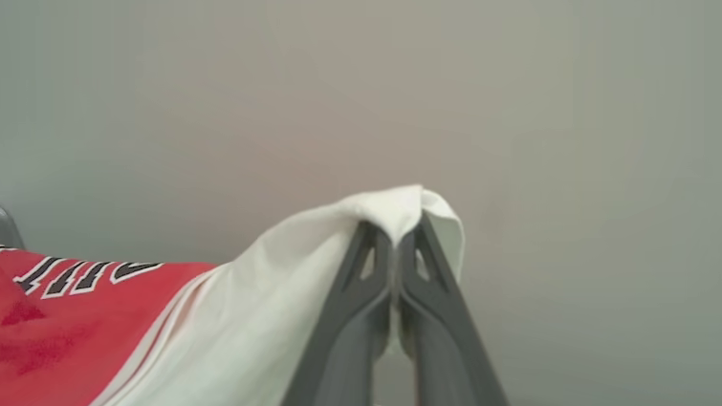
1. Out of the surface at x=706, y=137 and the surface at x=342, y=171, which one is the farther away?
A. the surface at x=706, y=137
B. the surface at x=342, y=171
B
2. which one closer to camera, the surface at x=568, y=156 or the surface at x=682, y=75?
A. the surface at x=682, y=75
B. the surface at x=568, y=156
A
3. What's the distance from my viewpoint to the surface at x=103, y=32?
A. 21 cm
B. 63 cm
C. 30 cm
D. 44 cm
D
4. Figure out whether the surface at x=587, y=383 or the surface at x=490, y=185 is nearer the camera.
A. the surface at x=587, y=383
B. the surface at x=490, y=185
B
5. how far is it the surface at x=682, y=75 to the surface at x=706, y=137
A. 5 cm
B. 8 cm
A
